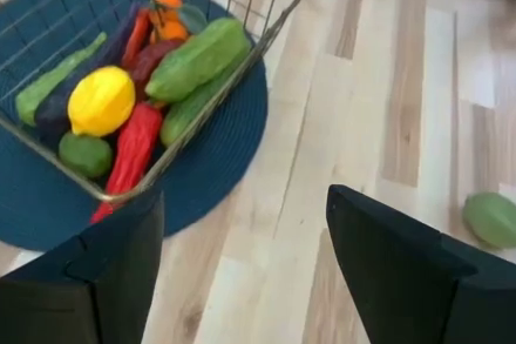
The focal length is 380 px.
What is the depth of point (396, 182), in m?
0.406
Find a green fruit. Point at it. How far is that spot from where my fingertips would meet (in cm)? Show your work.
Where the fingertips would meet: at (245, 204), depth ≈ 11.0 cm
Green fruit: at (500, 223), depth ≈ 35.0 cm
Ahead = object depth − fingertip depth = 35.0 − 11.0 = 24.0 cm
Right of the fingertips ≈ 26.0 cm
Down from the fingertips ≈ 6.1 cm
Total distance = √(ahead² + right² + down²) = √(24.0² + 26.0² + 6.1²) = 35.9 cm
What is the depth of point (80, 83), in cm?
35.4
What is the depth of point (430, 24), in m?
0.529
